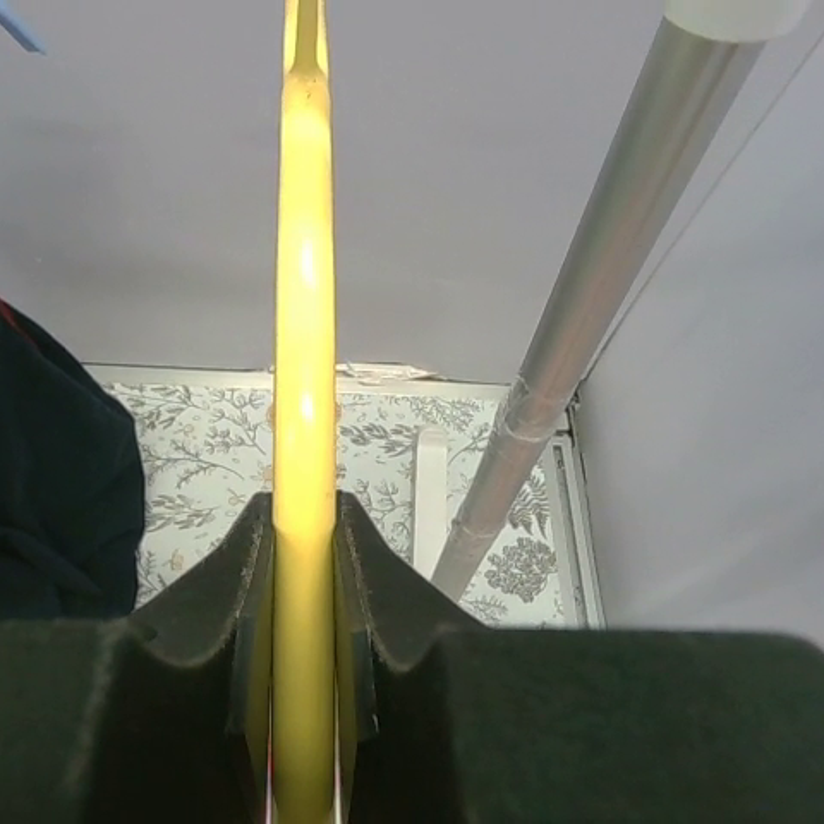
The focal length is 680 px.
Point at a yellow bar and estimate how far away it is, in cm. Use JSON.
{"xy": [302, 699], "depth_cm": 10.4}
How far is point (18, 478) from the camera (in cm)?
45.4
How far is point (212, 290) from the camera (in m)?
0.628
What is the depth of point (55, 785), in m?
0.030
